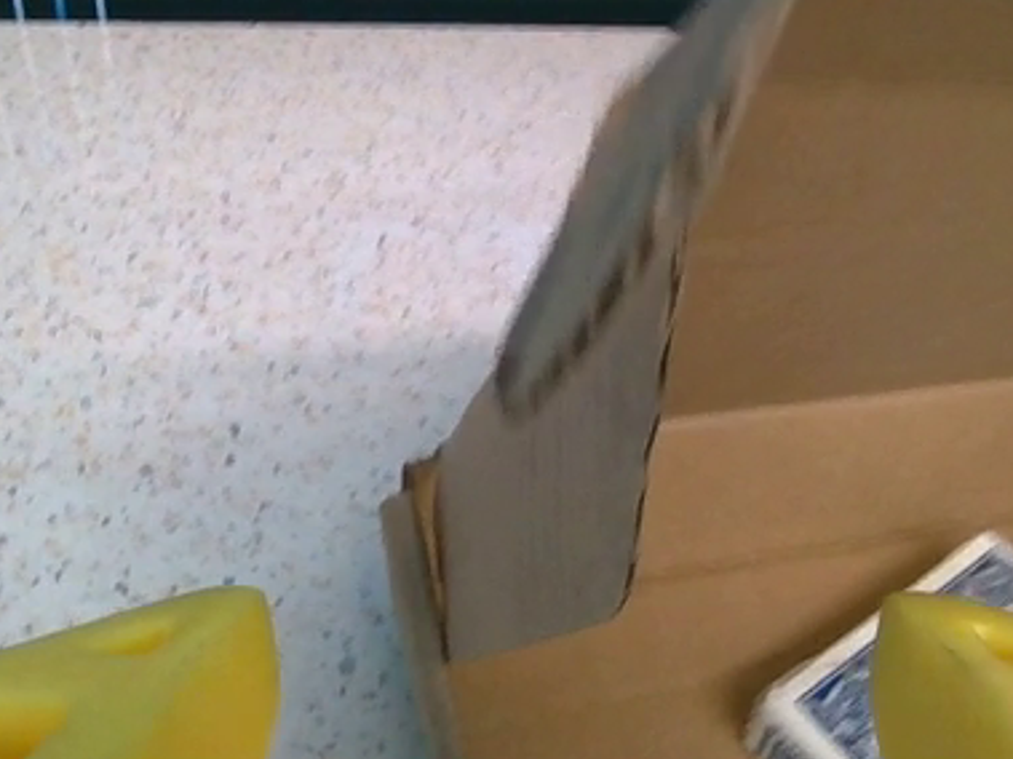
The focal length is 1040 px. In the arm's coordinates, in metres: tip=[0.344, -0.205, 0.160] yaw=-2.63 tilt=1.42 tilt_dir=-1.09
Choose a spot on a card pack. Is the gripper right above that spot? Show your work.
Card pack: at (835, 709)
Where the gripper would land: below the image
Error right in the image ~ 0.080 m
Error up in the image ~ 0.078 m
Image right, in the arm's axes = (cos(yaw), sin(yaw)) = (cos(-2.63), sin(-2.63)) = (-0.872, -0.490)
Image up, in the arm's axes = (-sin(yaw), cos(yaw)) = (0.490, -0.872)
Move = error right * image right + error up * image up = 0.080 * (-0.872, -0.490) + 0.078 * (0.490, -0.872) = (-0.032, -0.107) m
New position = tip + move = (0.344, -0.205) + (-0.032, -0.107) = (0.312, -0.312) m
Length of the move = sqrt((-0.032)**2 + (-0.107)**2) = 0.112 m
Lined up (within 0.02 m)? 0.112 >= 0.02, so no
